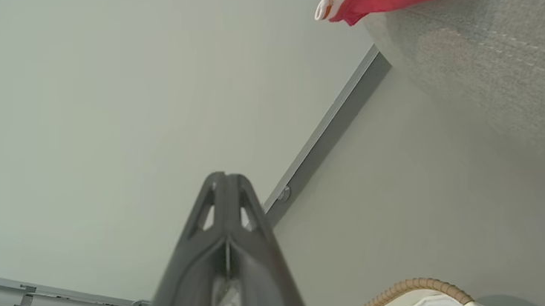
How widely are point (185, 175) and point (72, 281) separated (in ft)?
1.38

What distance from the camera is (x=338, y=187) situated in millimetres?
813

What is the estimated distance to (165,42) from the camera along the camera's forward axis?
620 mm

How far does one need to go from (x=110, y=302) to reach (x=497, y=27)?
98.5 centimetres

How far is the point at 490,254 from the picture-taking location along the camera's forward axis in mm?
522

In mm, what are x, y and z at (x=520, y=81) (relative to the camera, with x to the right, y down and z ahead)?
(136, -39, 225)

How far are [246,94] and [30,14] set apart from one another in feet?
1.25

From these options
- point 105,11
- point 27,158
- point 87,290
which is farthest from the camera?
point 87,290

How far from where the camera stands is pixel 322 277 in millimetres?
760

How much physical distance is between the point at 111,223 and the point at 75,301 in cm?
25.3

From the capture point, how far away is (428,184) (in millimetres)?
636

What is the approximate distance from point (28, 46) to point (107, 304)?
26.20 inches

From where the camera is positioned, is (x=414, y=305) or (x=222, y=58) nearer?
(x=414, y=305)

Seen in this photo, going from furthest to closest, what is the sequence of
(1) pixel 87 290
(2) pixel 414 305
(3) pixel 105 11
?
(1) pixel 87 290, (3) pixel 105 11, (2) pixel 414 305

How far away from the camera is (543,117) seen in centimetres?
22.1

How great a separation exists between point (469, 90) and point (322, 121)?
1.692 ft

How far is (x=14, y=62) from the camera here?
55.5 centimetres

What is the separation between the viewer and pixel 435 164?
0.64 m

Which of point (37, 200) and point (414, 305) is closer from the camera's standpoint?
point (414, 305)

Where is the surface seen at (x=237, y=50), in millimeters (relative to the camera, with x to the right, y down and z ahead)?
(-62, -180, 663)

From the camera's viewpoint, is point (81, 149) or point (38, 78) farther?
point (81, 149)

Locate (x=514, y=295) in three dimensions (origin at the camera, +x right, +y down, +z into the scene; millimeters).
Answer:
(297, 178, 480)

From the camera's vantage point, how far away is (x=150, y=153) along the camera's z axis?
2.351 ft
